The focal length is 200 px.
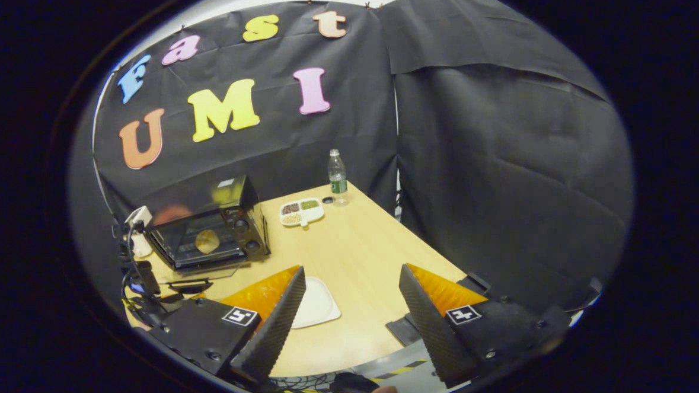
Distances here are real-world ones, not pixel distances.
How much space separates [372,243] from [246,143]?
2.597 ft

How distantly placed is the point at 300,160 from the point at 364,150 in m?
0.36

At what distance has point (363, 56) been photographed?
33.66 inches

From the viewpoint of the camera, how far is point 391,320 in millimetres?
272

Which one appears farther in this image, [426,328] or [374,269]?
[374,269]

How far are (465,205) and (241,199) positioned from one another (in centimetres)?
87.3

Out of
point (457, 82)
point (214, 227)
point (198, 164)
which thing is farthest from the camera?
point (198, 164)

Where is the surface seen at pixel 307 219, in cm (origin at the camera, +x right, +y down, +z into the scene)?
(-13.4, 8.2, 59.4)

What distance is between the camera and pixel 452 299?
8.3 centimetres

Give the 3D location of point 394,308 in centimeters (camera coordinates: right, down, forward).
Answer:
(8.6, 24.3, 29.9)

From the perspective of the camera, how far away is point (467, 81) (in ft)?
1.84

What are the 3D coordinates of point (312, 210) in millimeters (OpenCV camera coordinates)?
(-126, 55, 633)

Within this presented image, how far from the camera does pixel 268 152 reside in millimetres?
868

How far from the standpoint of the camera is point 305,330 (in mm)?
264

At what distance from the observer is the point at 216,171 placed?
778mm

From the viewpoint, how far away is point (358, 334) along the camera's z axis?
0.829 feet

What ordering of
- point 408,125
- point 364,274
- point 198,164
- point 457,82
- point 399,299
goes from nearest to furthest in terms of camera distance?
point 399,299, point 364,274, point 457,82, point 198,164, point 408,125

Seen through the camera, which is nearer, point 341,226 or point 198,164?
point 341,226

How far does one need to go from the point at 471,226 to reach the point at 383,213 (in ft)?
1.62

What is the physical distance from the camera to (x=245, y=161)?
0.83 m

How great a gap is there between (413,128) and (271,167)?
787 mm

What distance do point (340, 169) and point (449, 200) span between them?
1.869 ft
